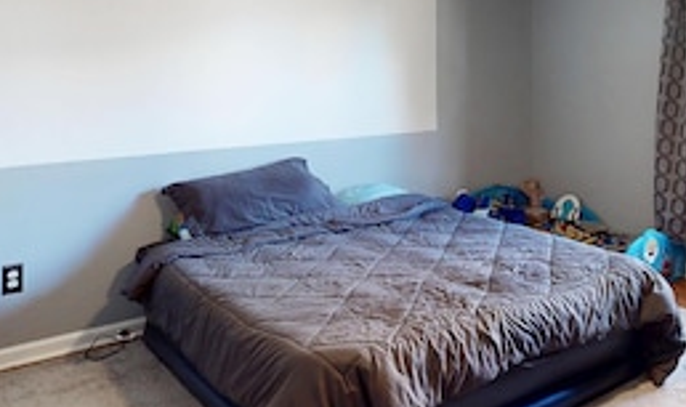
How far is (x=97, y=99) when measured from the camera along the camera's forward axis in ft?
12.1

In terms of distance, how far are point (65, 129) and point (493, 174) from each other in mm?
2739

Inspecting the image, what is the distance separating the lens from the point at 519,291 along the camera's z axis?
2647mm

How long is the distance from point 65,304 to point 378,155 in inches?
72.1

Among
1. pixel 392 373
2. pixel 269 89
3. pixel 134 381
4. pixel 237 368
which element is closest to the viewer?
pixel 392 373

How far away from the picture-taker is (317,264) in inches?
126

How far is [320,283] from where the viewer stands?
2945 millimetres

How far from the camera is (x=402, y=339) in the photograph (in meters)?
2.30

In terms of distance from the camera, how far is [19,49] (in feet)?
11.5

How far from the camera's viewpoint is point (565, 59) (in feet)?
15.8

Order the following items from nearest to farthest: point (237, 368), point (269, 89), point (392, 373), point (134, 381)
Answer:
point (392, 373)
point (237, 368)
point (134, 381)
point (269, 89)

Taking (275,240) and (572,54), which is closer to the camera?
(275,240)

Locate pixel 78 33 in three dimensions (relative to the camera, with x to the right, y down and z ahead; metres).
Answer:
(-1.20, -0.83, 3.61)

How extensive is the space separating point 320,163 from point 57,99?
1.39 metres

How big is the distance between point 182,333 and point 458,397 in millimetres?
1207

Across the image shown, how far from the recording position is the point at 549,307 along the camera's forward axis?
2518 millimetres

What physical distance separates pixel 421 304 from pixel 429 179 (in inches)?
87.7

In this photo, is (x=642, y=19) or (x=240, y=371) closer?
(x=240, y=371)

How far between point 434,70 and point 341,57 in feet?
2.36

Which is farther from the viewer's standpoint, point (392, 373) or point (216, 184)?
point (216, 184)

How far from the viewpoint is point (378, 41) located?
173 inches

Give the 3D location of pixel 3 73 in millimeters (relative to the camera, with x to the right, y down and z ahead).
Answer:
(-1452, -611, 3506)

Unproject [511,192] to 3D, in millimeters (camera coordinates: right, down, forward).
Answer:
(1211, -71, 4825)
